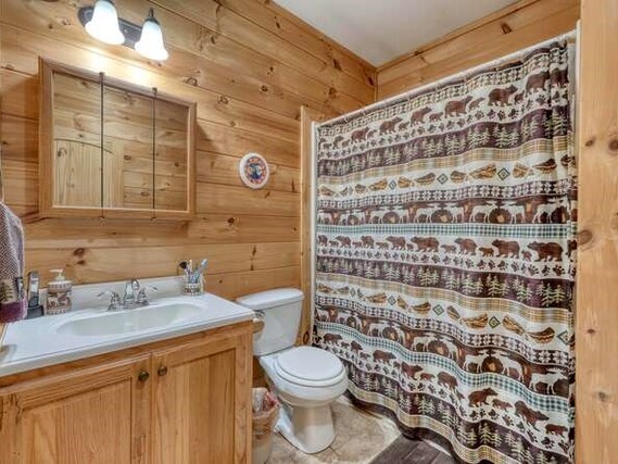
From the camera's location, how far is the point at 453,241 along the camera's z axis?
160cm

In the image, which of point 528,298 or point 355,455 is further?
point 355,455

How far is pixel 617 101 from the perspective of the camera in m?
0.78

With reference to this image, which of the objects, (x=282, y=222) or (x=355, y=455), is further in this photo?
(x=282, y=222)

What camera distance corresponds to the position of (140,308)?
4.55 ft

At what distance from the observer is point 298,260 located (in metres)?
2.26

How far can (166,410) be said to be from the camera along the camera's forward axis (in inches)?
43.4

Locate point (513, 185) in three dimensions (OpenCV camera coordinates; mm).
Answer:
(885, -203, 1435)

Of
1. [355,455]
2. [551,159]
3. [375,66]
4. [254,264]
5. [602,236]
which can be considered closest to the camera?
[602,236]

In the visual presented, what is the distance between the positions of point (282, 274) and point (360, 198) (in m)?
0.72

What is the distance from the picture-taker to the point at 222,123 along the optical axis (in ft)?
6.02

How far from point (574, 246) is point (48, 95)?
2.13m

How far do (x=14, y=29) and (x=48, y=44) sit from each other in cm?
10

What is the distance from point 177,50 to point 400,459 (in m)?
2.38

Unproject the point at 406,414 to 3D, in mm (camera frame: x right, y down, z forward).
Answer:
(533, 1001, 1788)

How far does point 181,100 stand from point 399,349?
178 centimetres

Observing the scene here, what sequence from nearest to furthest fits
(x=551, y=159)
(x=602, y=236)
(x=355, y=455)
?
(x=602, y=236) → (x=551, y=159) → (x=355, y=455)

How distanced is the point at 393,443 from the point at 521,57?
6.44 feet

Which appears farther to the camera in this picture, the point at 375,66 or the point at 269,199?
the point at 375,66

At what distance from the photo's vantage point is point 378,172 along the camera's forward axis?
6.35 ft

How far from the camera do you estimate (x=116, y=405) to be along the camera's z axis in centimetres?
100

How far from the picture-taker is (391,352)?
6.19 ft

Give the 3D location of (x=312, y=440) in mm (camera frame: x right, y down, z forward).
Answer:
(14, 1074, 1658)
